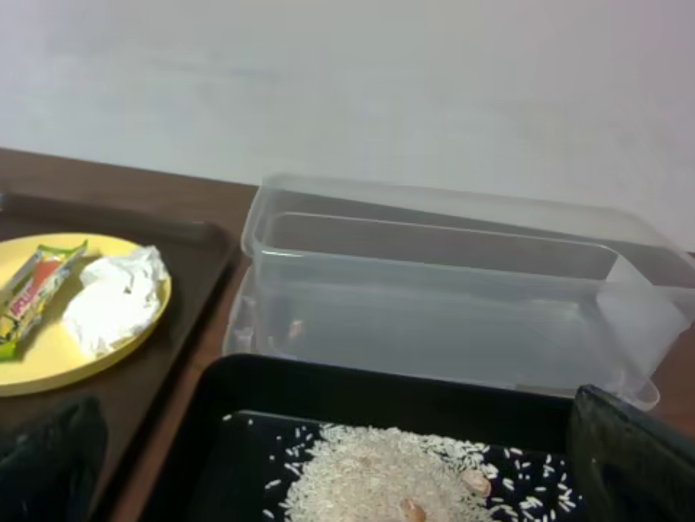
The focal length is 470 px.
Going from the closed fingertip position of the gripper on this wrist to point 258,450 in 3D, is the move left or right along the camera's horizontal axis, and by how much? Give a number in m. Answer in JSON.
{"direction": "left", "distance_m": 0.049}

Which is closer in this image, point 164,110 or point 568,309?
point 568,309

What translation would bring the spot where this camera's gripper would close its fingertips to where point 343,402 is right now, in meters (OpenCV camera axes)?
(0.002, 0.054, 0.201)

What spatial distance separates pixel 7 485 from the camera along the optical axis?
2.72 inches

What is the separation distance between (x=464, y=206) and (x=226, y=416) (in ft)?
0.83

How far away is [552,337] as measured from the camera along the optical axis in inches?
15.97

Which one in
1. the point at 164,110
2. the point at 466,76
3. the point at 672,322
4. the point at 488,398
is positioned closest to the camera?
the point at 488,398

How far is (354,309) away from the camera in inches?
13.11

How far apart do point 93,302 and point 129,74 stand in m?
0.35

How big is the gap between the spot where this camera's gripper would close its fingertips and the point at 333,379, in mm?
198

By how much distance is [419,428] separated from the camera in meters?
0.30

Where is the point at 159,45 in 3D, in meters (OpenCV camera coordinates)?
(-0.222, -0.255, 0.543)

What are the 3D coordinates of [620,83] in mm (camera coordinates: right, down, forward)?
(298, -194, 522)

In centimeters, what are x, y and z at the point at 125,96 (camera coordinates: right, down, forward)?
(-27.9, -20.7, 57.5)

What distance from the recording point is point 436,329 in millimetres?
380

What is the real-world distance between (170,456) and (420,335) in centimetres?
20.6

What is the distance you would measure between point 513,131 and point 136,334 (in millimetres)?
461

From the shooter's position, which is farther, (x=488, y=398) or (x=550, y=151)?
(x=550, y=151)

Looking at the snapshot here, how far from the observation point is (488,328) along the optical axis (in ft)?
1.30

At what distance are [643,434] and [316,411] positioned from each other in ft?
0.80

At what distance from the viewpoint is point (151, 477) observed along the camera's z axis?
0.833 ft

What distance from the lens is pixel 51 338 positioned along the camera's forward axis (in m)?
0.33

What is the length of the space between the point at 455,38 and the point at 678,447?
1.727ft

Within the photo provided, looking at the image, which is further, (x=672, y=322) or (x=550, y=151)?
(x=550, y=151)

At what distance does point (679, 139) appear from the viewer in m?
0.55

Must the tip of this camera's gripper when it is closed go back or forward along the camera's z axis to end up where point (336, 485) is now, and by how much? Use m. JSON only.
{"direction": "forward", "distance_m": 0.168}

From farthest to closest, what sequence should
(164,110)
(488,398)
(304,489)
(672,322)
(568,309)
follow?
(164,110) > (568,309) > (672,322) > (488,398) > (304,489)
